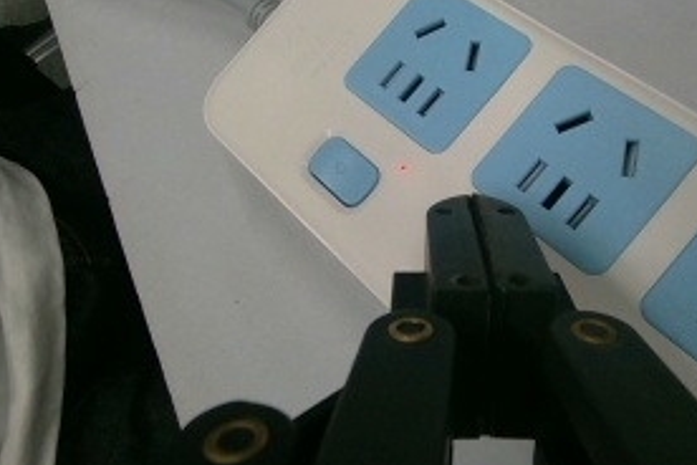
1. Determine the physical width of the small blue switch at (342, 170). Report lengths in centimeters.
About 1.1 cm.
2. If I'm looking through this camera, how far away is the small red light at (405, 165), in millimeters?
About 123 mm.
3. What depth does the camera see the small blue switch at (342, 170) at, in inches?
About 5.0 in.
